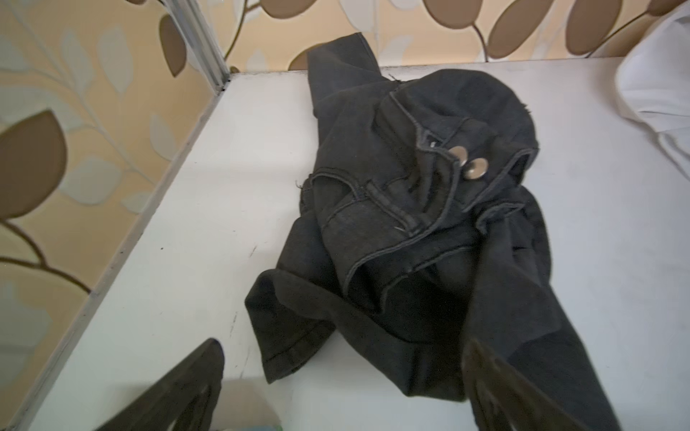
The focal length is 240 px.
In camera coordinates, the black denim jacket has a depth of 6.5 inches.
